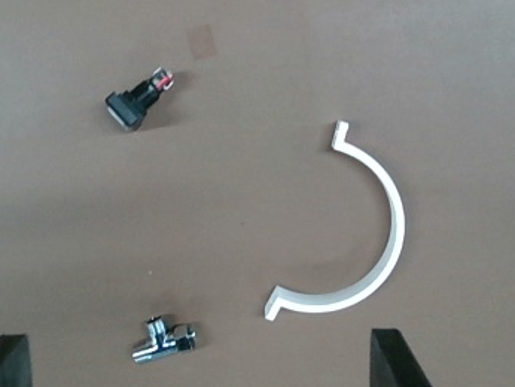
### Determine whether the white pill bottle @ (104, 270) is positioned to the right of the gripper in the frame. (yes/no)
This photo doesn't show any white pill bottle.

